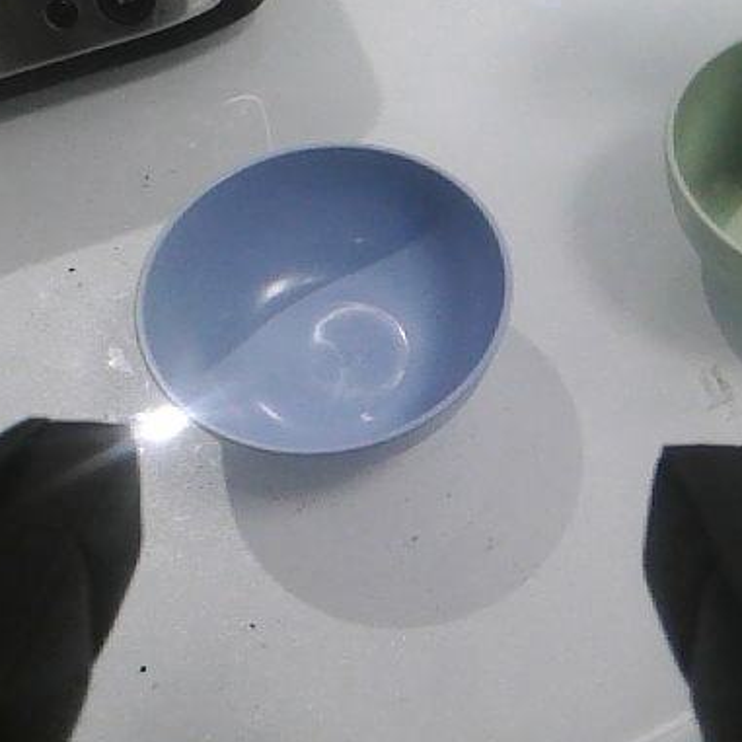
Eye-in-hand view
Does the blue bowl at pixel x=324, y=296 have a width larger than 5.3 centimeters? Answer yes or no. yes
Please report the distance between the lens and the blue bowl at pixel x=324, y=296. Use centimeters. Roughly 39.6 centimeters from the viewpoint.
